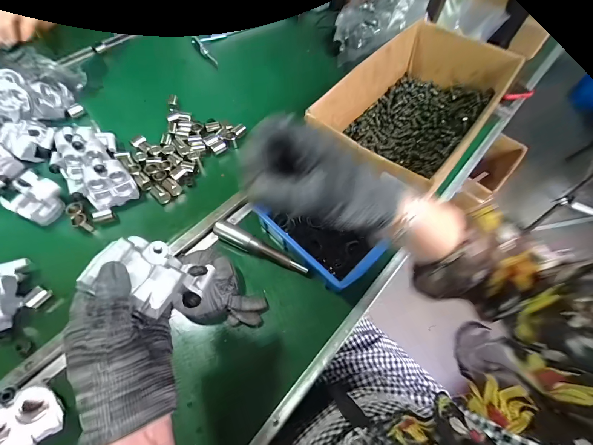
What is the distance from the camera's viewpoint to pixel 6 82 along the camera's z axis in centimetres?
51.9

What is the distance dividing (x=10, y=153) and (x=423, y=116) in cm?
81.8

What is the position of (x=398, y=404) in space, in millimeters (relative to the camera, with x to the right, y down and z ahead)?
(139, 247, 376)

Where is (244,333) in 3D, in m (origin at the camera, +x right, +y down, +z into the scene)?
(-0.075, 0.162, 0.404)

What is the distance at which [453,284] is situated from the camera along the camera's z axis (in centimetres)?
26.4

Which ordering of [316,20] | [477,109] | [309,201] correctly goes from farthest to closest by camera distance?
1. [316,20]
2. [477,109]
3. [309,201]

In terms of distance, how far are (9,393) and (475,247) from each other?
1.732 feet

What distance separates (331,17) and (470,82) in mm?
485

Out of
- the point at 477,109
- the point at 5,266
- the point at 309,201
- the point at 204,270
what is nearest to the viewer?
the point at 309,201

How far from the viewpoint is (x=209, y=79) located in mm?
835

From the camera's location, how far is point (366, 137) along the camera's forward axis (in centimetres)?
57.4

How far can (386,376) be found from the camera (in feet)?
1.509

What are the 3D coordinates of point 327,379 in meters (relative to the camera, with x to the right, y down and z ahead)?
(0.052, 0.263, 0.463)

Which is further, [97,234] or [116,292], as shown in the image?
[97,234]

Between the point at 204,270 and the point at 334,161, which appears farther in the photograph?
the point at 204,270

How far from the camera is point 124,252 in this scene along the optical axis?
243 mm

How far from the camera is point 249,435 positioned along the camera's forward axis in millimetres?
349

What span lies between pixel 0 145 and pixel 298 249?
60.3 cm

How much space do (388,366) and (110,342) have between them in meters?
0.435

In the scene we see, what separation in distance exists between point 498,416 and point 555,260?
14.9 cm

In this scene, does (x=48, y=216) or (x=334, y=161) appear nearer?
(x=334, y=161)

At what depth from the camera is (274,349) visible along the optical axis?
1.296 ft

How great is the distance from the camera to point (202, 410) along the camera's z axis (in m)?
0.357
